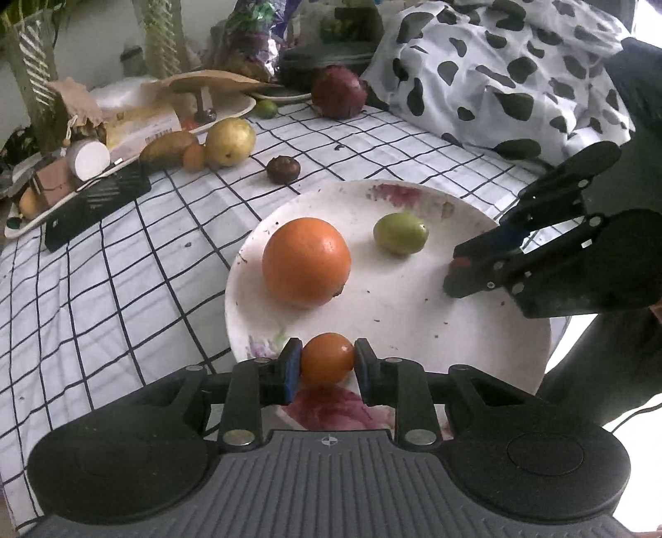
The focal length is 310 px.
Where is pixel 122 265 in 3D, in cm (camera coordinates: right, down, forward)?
(-17.8, -0.8, 22.3)

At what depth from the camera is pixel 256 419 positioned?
0.069 meters

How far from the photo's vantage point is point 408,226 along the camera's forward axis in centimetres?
20.7

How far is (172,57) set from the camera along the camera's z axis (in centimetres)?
37.2

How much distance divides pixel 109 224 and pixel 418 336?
30.4 centimetres

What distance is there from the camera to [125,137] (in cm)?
31.8

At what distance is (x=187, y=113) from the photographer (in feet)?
1.279

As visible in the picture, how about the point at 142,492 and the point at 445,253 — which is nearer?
the point at 142,492

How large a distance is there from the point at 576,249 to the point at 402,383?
10.5cm

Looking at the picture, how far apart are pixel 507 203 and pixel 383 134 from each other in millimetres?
175

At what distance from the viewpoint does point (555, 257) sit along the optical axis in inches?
4.62

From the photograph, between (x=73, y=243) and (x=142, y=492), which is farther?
(x=73, y=243)

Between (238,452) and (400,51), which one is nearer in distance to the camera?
(238,452)

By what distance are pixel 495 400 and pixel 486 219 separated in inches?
6.81

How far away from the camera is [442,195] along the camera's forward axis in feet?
0.750

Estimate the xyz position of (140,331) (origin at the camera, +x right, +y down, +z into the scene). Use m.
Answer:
(-0.133, 0.039, 0.185)

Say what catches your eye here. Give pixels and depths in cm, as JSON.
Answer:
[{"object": "small dark brown fruit", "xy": [283, 169], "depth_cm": 27.9}, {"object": "small round orange fruit", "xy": [327, 359], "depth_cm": 13.1}, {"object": "small green oval fruit", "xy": [401, 231], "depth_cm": 20.7}, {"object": "yellow round fruit", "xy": [229, 140], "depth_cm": 27.6}, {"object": "big dark red fruit", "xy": [339, 97], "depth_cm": 35.2}]

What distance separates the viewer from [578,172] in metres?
0.135
